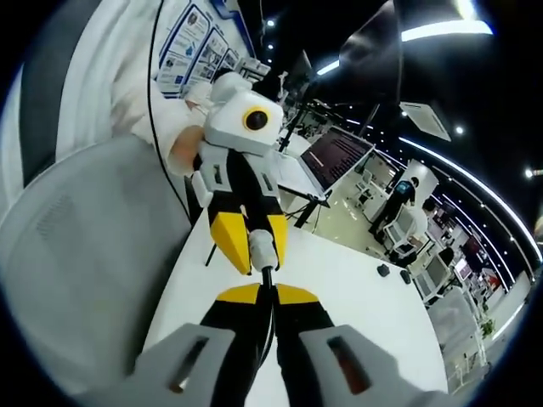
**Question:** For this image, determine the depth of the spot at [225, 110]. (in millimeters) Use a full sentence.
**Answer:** The distance from the camera to the spot at [225, 110] is 148 millimeters.

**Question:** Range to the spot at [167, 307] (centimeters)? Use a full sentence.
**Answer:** The estimated depth of the spot at [167, 307] from the camera is 24 centimeters.

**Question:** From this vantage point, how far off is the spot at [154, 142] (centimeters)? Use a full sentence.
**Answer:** The range from the camera to the spot at [154, 142] is 22 centimeters.

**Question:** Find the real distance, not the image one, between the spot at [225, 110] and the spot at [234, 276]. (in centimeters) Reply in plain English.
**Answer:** Straight-line distance, the spot at [225, 110] to the spot at [234, 276]: 33 centimeters.

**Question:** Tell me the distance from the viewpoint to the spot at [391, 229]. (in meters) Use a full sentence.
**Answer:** From the lens, the spot at [391, 229] is about 2.13 meters away.

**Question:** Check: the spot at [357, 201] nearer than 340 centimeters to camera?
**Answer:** No

